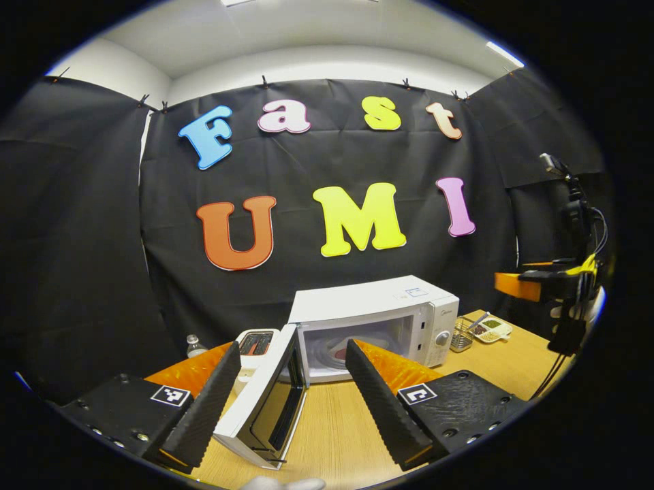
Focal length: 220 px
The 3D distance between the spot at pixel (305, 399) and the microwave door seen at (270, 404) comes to 23.7 cm.
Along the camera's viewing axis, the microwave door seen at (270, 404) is 22.2 cm out.
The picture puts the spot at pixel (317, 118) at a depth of 78.8 cm.
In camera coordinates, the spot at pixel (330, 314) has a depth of 43.5 cm.
